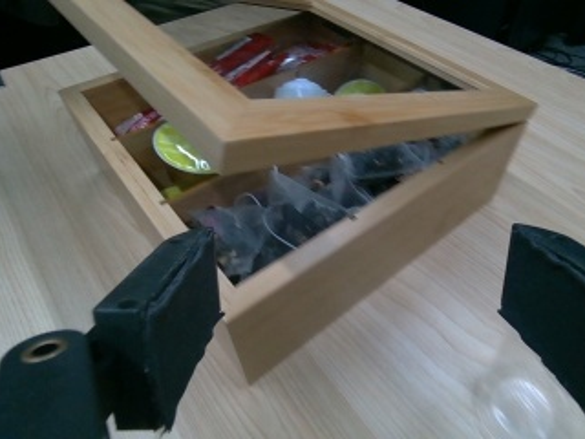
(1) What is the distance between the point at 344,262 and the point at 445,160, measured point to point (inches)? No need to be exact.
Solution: 3 inches.
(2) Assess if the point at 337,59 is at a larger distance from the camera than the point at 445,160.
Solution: Yes.
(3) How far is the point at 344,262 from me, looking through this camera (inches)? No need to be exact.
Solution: 8 inches.
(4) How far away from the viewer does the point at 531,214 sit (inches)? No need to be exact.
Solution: 11 inches.
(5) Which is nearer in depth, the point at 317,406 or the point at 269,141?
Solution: The point at 269,141.
